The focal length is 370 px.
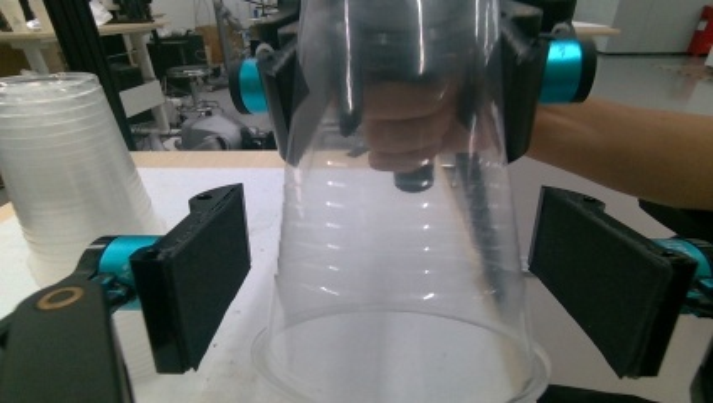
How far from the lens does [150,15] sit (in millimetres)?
2793

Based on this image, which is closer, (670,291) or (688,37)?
(670,291)

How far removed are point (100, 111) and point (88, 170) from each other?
0.031m

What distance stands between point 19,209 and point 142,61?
2.897 meters

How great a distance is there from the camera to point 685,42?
4.091 metres

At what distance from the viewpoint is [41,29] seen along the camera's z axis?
1779mm

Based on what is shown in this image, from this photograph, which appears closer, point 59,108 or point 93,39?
point 59,108

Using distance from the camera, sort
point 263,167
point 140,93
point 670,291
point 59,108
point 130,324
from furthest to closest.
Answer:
point 140,93
point 263,167
point 130,324
point 59,108
point 670,291

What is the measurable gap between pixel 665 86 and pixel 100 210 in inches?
157.35

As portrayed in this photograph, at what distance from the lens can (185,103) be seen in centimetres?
280.9

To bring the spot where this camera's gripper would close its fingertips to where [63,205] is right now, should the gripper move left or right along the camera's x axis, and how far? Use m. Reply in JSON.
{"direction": "left", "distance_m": 0.158}

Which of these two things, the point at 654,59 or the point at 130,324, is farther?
the point at 654,59

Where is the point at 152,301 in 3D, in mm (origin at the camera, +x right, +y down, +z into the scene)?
(-34, 17, 61)

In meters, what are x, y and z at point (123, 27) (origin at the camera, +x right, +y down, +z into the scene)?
(-1.465, -1.095, 2.274)

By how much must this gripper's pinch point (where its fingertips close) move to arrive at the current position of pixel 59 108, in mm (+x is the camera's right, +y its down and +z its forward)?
(-151, -52, 59)

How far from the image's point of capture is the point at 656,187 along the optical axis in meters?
0.286

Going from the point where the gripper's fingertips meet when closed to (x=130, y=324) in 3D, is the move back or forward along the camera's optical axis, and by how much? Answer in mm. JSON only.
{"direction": "forward", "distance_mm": 107}

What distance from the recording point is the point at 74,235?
188 millimetres

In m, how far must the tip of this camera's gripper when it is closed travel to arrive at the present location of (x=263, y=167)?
0.463

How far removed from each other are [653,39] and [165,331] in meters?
5.539

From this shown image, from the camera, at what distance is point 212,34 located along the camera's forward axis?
12.018 feet

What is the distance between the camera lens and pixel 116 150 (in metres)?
0.197

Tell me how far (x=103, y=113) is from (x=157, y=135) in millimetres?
2532

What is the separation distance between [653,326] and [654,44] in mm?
5520

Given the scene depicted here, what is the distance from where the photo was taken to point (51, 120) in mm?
171

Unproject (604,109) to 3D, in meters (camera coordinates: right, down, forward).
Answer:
(0.190, -0.070, 0.277)

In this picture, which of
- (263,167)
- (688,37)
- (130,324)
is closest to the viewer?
(130,324)
